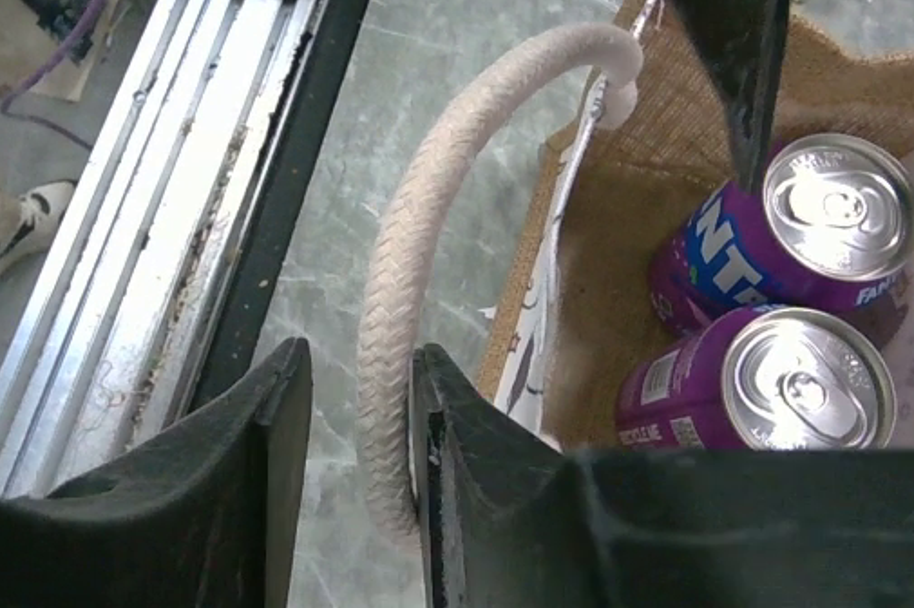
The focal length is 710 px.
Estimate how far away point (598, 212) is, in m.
0.357
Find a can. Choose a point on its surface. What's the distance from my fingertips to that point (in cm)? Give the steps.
Where the fingertips would meet: at (375, 343), depth ~ 14.9 cm
Can: at (777, 377), depth ~ 22.5 cm
Ahead = object depth - fingertip depth = 22.5 - 14.9 = 7.6 cm
Right of the fingertips ~ 12.7 cm
Down from the fingertips ~ 2.0 cm
Straight-line distance = sqrt(ahead**2 + right**2 + down**2) = sqrt(7.6**2 + 12.7**2 + 2.0**2) = 14.9 cm
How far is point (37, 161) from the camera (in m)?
1.250
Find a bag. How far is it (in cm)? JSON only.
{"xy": [576, 326], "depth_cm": 34.5}
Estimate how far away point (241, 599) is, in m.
0.066
